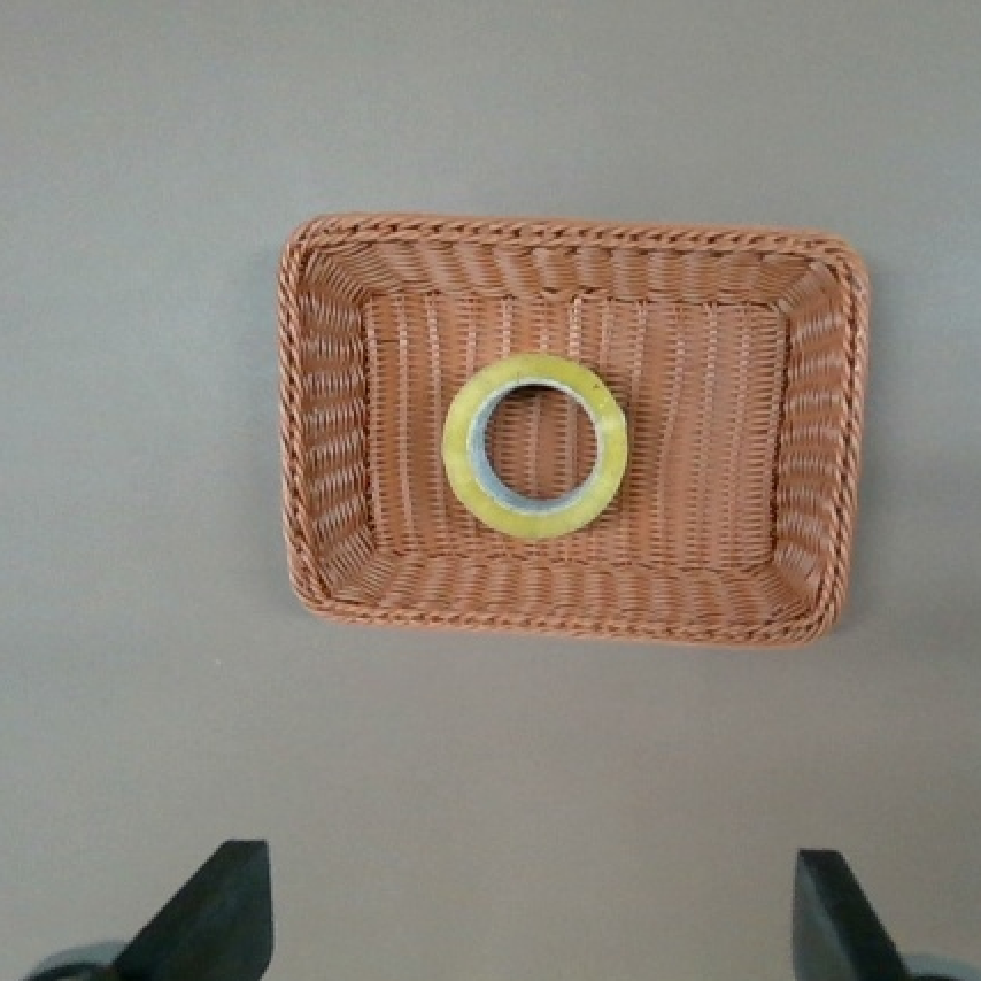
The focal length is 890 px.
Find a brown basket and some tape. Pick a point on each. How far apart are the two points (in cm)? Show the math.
Brown basket: pixel (724, 334), depth ≈ 57.0 cm
Tape: pixel (529, 518), depth ≈ 56.2 cm
Difference across the image ≈ 17.1 cm
Depth difference = 57.0 − 56.2 = 0.8 cm
Total distance = √(difference across the image² + depth difference²) = √(17.1² + 0.8²) = 17.1 cm
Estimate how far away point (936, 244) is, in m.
0.556
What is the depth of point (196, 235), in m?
0.577
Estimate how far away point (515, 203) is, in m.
0.564
